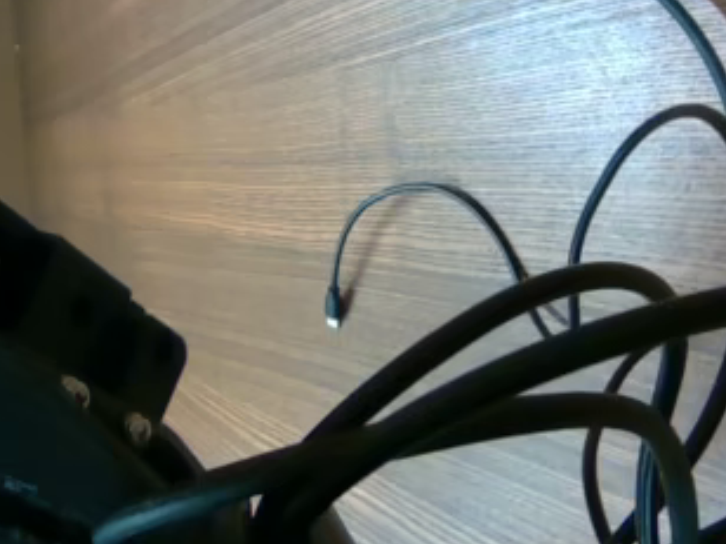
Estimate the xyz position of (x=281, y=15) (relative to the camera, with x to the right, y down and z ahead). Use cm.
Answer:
(-4.8, -14.9, 43.6)

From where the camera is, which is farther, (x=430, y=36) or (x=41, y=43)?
(x=41, y=43)

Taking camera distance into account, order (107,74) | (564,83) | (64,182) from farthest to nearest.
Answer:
(64,182)
(107,74)
(564,83)

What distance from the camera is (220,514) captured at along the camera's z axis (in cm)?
8.2

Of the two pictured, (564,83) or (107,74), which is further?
(107,74)

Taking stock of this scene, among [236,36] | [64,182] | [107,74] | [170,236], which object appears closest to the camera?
[236,36]

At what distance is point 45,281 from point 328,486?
0.100 meters

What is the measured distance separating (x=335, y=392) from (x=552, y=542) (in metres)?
0.152

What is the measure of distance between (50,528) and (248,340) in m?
0.411

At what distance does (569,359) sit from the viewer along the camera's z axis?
8.4 cm

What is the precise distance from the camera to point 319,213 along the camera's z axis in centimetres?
43.6

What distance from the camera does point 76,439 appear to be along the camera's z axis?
116 millimetres

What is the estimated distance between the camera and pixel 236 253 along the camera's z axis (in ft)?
1.708

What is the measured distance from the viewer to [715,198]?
264mm

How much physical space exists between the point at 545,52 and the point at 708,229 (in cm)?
9.1

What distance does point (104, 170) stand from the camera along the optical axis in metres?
0.697

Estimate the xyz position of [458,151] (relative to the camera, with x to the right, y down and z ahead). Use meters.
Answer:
(0.042, -0.054, 0.348)

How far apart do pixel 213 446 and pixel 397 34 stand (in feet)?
1.191

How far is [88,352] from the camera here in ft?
0.544

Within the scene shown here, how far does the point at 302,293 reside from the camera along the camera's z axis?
1.514 feet

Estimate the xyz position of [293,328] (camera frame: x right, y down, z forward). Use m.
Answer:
(-0.045, 0.035, 0.477)

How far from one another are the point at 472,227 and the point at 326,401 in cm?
16.5

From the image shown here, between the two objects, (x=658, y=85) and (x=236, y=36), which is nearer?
(x=658, y=85)
